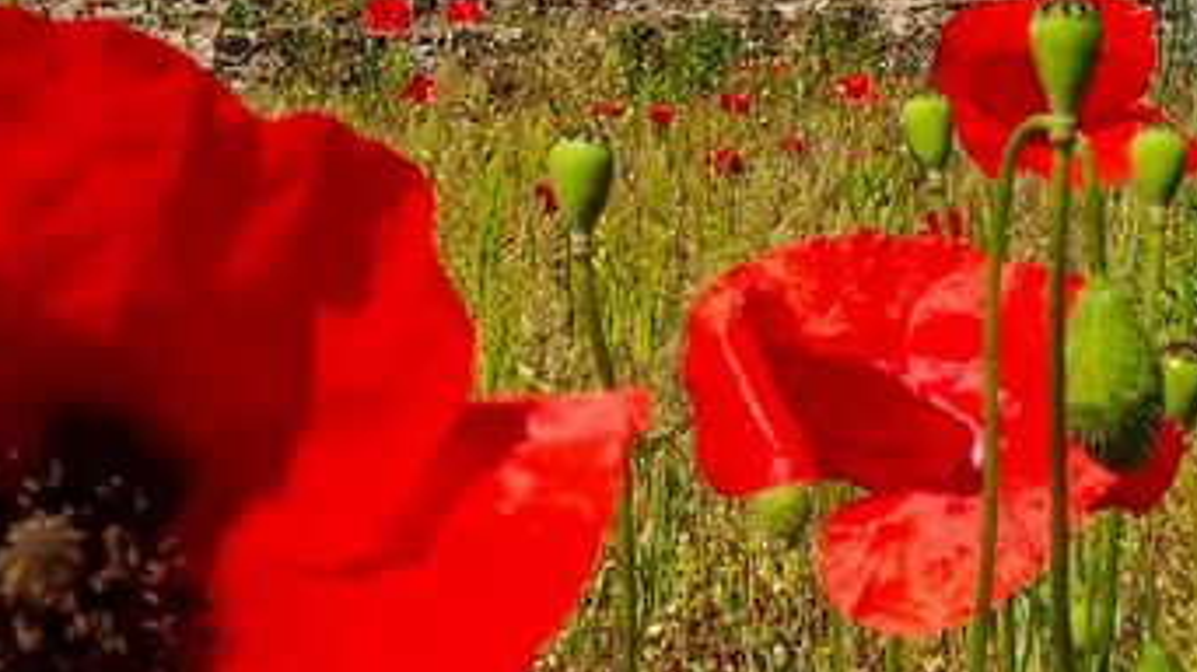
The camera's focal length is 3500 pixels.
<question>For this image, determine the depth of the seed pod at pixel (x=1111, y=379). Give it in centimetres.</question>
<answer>It's roughly 36.6 centimetres from the lens.</answer>
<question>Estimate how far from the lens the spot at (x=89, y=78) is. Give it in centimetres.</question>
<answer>It's about 35.8 centimetres away.</answer>
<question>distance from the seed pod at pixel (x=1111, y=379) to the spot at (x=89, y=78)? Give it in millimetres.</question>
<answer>They're about 111 millimetres apart.</answer>
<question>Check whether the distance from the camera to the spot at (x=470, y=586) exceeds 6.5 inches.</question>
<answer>Yep</answer>
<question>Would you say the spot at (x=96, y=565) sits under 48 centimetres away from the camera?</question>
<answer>Yep</answer>
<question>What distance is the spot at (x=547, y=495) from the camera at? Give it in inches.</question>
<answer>Maybe 14.0 inches.</answer>
